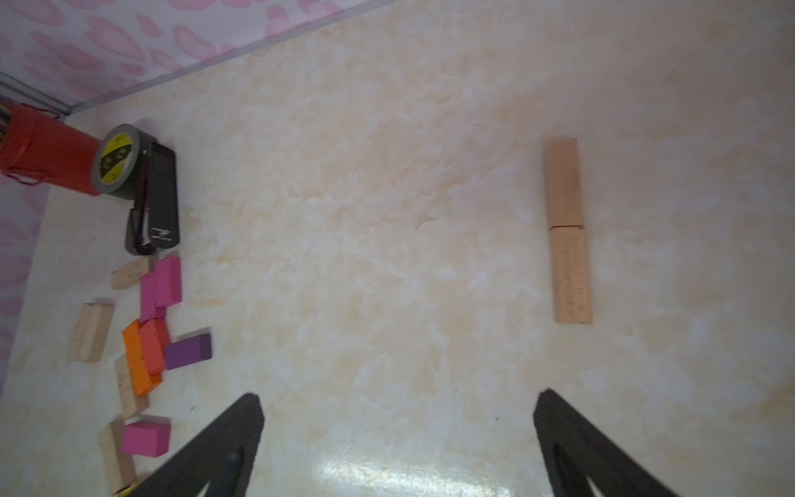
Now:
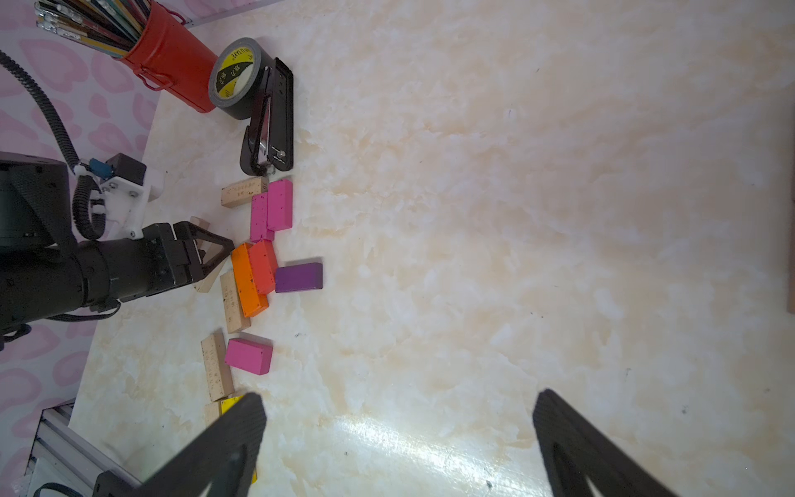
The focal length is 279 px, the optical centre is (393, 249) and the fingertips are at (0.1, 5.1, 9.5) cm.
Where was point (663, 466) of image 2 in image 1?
[488, 470]
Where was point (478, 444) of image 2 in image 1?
[350, 483]
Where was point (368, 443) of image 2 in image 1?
out of view
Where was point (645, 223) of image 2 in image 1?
[456, 260]
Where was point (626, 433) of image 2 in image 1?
[459, 447]
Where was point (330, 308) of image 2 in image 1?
[219, 376]
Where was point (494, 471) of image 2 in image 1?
out of view
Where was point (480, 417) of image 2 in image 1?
[350, 457]
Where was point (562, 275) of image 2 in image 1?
[402, 314]
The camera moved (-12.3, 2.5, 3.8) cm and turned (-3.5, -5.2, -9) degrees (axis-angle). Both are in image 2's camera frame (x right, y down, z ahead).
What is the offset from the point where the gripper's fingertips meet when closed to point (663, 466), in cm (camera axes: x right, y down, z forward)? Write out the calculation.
Same point in image 1: (488, 470)
Lens distortion: small
Corrected for the turn = (488, 470) rotated by (3.5, 5.2, 9) degrees = (477, 463)
Parallax in x = 477 − 663 = -186 px
Pixels from centre = 477 − 393 = 84 px
Depth = (focal length × move right − pixels from centre × move ahead) / parallax = (279 × (-12.3) − 84 × 3.8) / (-186) = (-3431.7 − 319.2) / (-186) = -3750.9 / (-186) = 20.2 cm
Right of the camera ≈ 19.6 cm
Down from the camera ≈ 14.8 cm
Offset = (right, down, depth) − fingertips = (19.6, 14.8, 20.2) − (0.1, 5.1, 9.5) = (19.5, 9.7, 10.7) cm
Would the fingertips close on that exact spot? no
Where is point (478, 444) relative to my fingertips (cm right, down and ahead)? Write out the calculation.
Same point in image 1: (350, 483)
Lens distortion: small
Corrected for the turn = (350, 483) rotated by (3.5, 5.2, 9) degrees = (344, 445)
Parallax in x = 344 − 478 = -134 px
Pixels from centre = 344 − 393 = -49 px
Depth = (focal length × move right − pixels from centre × move ahead) / parallax = (279 × (-12.3) − (-49) × 3.8) / (-134) = (-3431.7 − (-186.2)) / (-134) = -3245.5 / (-134) = 24.2 cm
Right of the camera ≈ 7.4 cm
Down from the camera ≈ 15.8 cm
Offset = (right, down, depth) − fingertips = (7.4, 15.8, 24.2) − (0.1, 5.1, 9.5) = (7.3, 10.7, 14.7) cm
Would the fingertips close on that exact spot? no
